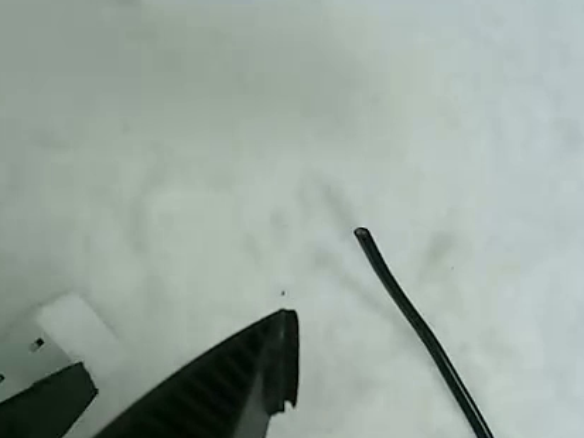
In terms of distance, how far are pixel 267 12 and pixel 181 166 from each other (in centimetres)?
5.8

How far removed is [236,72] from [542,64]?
96 millimetres

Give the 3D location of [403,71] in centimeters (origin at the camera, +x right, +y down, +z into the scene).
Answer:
(3.5, -4.7, 20.4)

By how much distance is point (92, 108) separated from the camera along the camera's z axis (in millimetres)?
221

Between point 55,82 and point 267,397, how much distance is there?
0.489ft

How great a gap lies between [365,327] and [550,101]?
0.10 m

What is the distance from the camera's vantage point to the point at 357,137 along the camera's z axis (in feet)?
0.69

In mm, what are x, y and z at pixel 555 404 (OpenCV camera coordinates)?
(90, 64, 216)

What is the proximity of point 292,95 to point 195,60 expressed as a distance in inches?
1.31

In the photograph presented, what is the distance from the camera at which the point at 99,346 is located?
233 mm

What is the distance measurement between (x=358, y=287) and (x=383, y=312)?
0.01m

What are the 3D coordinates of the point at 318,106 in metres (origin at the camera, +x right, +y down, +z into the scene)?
(0.009, -0.036, 0.209)

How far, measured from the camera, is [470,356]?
0.22 metres

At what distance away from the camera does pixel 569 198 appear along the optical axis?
0.669 feet

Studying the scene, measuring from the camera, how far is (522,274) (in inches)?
8.30

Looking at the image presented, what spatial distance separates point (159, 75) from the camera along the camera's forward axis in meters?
0.21

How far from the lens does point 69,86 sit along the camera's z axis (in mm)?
220

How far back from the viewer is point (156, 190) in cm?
22.3
